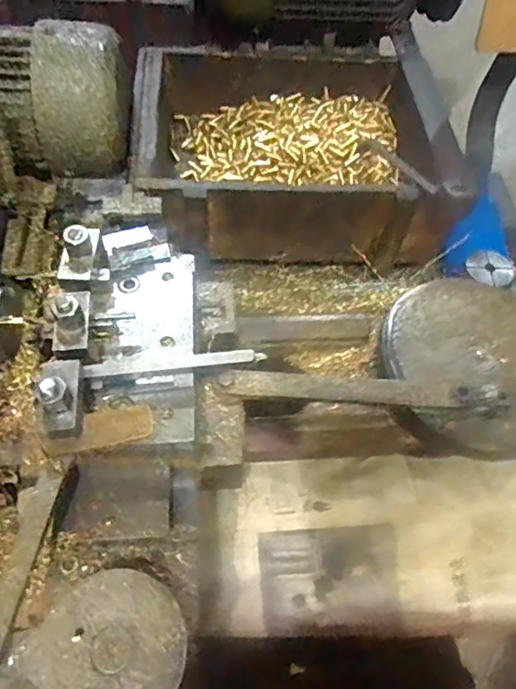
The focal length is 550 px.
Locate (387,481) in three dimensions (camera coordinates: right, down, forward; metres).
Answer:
(0.131, 0.140, 0.559)

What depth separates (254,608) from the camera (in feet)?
1.708

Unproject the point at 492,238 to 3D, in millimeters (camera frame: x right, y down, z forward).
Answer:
(329, -149, 770)

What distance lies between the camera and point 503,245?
0.782 meters

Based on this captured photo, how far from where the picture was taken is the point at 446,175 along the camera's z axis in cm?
72.1

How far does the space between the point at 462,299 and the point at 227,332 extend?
0.244 m

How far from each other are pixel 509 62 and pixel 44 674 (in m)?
0.905

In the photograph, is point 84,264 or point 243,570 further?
point 243,570

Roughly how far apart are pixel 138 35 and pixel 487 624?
0.881 m

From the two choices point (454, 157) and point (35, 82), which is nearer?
point (35, 82)

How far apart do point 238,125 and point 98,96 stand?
0.947 feet

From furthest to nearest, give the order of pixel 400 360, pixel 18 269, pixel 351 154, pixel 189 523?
pixel 351 154 → pixel 18 269 → pixel 400 360 → pixel 189 523

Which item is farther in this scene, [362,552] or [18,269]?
[18,269]

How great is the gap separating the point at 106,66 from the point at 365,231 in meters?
0.360

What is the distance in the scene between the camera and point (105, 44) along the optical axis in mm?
613

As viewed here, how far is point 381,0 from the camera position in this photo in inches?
30.09

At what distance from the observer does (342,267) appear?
2.544ft

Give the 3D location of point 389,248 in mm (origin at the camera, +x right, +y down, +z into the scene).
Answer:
(171, -125, 714)

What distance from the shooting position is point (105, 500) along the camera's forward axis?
1.382 feet

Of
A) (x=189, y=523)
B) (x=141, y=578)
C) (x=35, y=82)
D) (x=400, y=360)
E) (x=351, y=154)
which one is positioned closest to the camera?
(x=141, y=578)

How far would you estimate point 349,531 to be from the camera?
1.761 feet

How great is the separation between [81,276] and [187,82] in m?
0.524

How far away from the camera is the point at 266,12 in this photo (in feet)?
2.565
